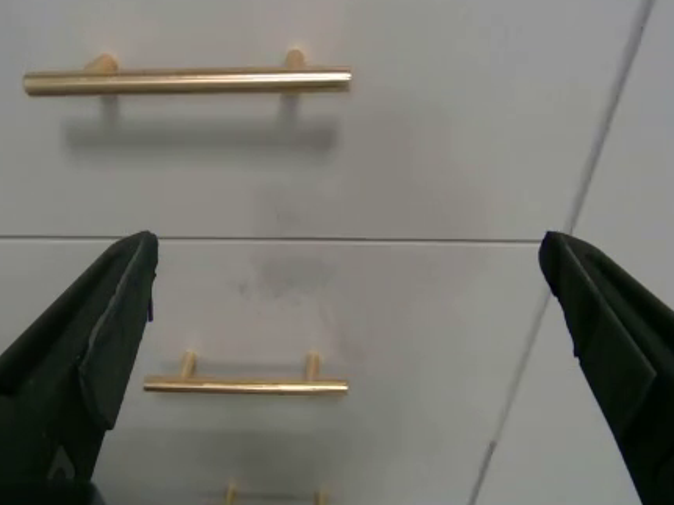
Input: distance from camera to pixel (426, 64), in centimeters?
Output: 23.1 centimeters or so.
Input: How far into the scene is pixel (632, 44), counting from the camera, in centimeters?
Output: That's 22.7 centimeters.
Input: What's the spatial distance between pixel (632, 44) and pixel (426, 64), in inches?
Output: 3.5 inches or so.
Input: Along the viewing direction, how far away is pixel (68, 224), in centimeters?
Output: Approximately 28.3 centimeters.
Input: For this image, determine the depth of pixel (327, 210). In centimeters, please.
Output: Around 28.2 centimeters.
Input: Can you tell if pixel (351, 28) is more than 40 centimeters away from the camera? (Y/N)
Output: N
